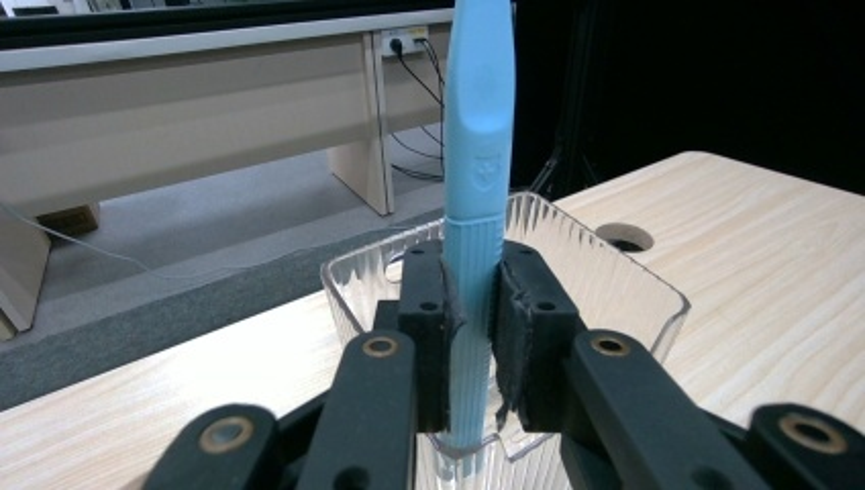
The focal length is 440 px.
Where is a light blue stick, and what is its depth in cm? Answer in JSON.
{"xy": [478, 96], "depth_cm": 7.9}
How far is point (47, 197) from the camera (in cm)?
112.7
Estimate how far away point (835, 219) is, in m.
0.405
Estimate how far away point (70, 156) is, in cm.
110.6
